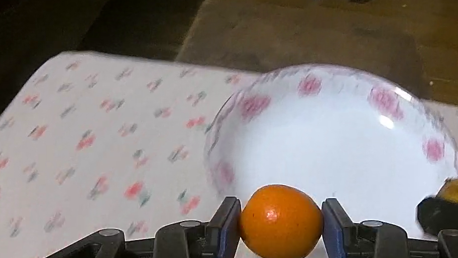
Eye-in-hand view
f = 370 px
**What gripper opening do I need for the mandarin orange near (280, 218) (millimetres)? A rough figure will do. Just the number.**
31

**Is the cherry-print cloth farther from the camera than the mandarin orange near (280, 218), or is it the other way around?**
cherry-print cloth

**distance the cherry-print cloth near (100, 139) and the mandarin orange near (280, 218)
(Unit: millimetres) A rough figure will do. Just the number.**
195

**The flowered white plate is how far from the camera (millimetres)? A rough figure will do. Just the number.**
297

